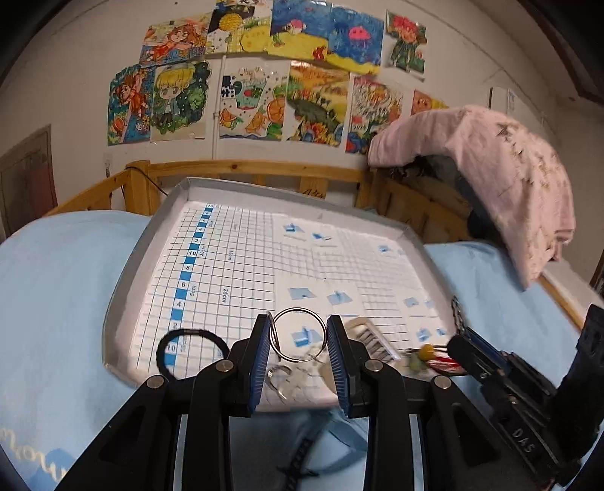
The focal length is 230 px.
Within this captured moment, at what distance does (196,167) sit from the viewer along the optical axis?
831 mm

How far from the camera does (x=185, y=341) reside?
6.18 inches

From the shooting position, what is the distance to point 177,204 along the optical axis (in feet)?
0.81

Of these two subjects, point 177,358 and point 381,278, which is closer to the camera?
point 177,358

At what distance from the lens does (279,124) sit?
0.83m

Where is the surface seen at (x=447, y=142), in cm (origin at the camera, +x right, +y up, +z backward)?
(35.6, 28.9, -42.0)

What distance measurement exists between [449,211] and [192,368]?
730 mm

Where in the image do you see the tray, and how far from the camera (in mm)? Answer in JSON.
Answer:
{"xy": [151, 230], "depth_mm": 192}

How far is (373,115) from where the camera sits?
84.6 centimetres

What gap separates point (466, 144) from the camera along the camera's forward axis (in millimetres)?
396

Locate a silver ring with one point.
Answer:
(298,334)

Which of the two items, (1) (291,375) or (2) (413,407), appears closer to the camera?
(2) (413,407)

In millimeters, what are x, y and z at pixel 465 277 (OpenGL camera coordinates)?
(273, -24, -311)

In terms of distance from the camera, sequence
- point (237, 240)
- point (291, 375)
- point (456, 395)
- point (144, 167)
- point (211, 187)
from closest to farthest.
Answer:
point (456, 395) < point (291, 375) < point (237, 240) < point (211, 187) < point (144, 167)

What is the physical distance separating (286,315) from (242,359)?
12.2 cm

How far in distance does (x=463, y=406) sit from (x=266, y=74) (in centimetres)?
104.3

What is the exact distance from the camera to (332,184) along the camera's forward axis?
98.0 centimetres

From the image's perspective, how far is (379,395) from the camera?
6.1 cm

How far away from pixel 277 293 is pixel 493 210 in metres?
0.48
